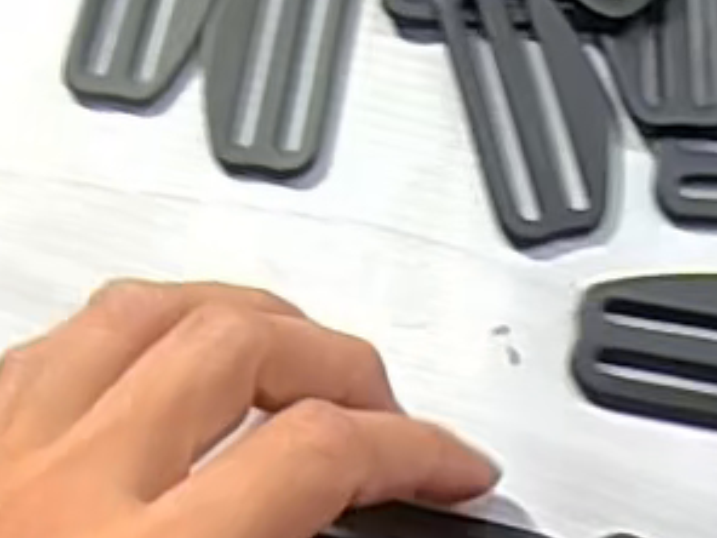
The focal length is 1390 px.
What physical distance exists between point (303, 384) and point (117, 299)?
0.113 feet

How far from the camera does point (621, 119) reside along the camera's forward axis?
0.280 meters

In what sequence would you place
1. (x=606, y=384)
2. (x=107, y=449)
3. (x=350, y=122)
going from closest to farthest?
1. (x=107, y=449)
2. (x=606, y=384)
3. (x=350, y=122)

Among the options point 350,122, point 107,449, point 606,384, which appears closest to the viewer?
point 107,449

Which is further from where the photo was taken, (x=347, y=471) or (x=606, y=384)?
(x=606, y=384)

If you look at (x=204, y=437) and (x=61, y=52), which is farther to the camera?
(x=61, y=52)

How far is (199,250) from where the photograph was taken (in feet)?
0.915

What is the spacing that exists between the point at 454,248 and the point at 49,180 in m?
0.085

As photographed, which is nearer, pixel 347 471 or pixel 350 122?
pixel 347 471

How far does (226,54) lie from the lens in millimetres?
294

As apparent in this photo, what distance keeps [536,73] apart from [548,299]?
48mm

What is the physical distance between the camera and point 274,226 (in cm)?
27.9

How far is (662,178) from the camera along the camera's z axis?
0.276 m

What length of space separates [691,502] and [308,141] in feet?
0.338

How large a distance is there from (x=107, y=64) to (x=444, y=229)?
0.081 metres

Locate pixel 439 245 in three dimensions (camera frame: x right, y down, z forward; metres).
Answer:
(0.016, -0.005, 0.275)

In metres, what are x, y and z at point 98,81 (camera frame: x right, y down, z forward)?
(-0.055, -0.040, 0.293)

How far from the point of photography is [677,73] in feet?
0.923

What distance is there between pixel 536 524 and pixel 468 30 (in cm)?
10.1

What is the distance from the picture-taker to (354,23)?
0.296m

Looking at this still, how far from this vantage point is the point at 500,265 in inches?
10.72

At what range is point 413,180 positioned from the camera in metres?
0.280

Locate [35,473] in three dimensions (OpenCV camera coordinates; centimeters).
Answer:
(-4.9, 3.1, 21.3)
